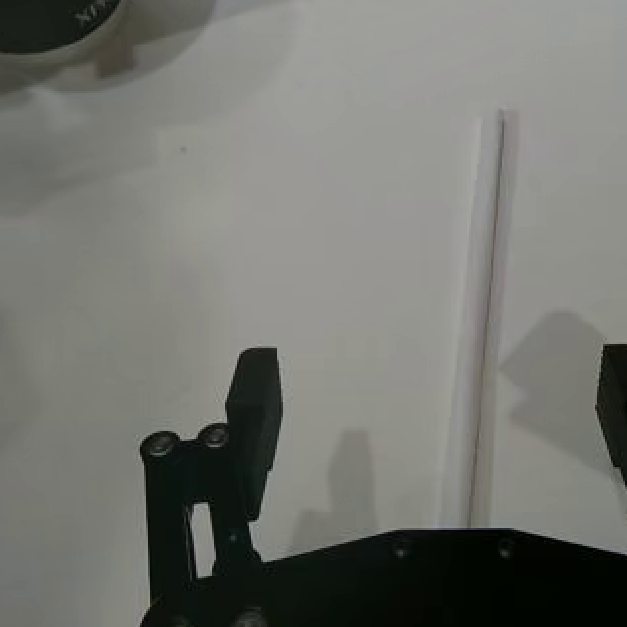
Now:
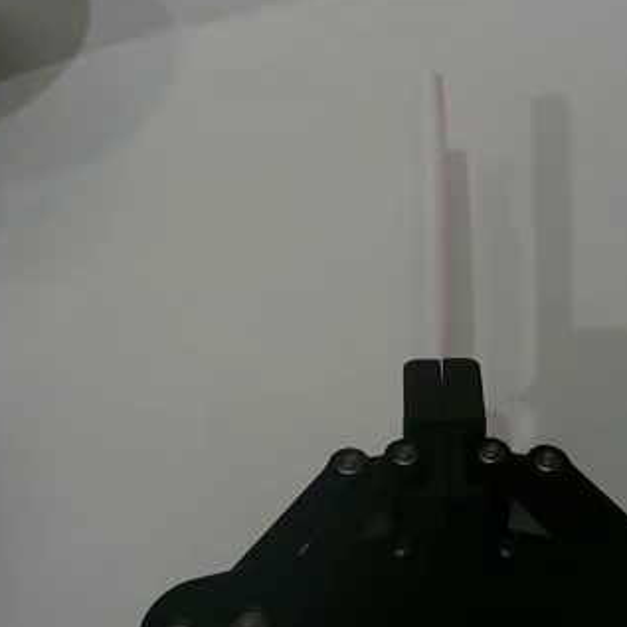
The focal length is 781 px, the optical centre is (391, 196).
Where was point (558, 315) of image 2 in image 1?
[613, 257]
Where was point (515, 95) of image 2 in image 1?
[583, 70]
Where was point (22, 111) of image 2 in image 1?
[164, 70]
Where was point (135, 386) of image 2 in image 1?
[265, 297]
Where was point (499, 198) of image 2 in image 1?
[566, 158]
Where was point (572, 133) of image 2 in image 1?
out of view
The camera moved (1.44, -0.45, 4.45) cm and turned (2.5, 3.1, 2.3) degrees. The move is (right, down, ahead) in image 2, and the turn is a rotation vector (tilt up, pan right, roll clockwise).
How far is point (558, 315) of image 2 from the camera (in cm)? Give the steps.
Same point in image 1: (613, 257)
Lens distortion: small
Without the rotation = (613, 257) rotated by (-2.5, -3.1, -2.3) degrees = (572, 282)
Parallax in y = 282 - 315 = -33 px
Pixels from centre = 282 - 196 = 86 px
Depth = (focal length × move down - pixels from centre × move ahead) / parallax = (781 × (-0.45) - 86 × 4.45) / (-33) = (-351.45 - 382.7) / (-33) = -734.15 / (-33) = 22.2 cm
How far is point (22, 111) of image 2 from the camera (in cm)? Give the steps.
Same point in image 1: (164, 70)
Lens distortion: small
Without the rotation = (164, 70) rotated by (-2.5, -3.1, -2.3) degrees = (115, 113)
Parallax in x = 115 - 22 = 93 px
Pixels from centre = 115 - 391 = -276 px
Depth = (focal length × move right - pixels from centre × move ahead) / parallax = (781 × 1.44 - (-276) × 4.45) / 93 = (1124.64 - (-1228.2)) / 93 = 2352.84 / 93 = 25.3 cm
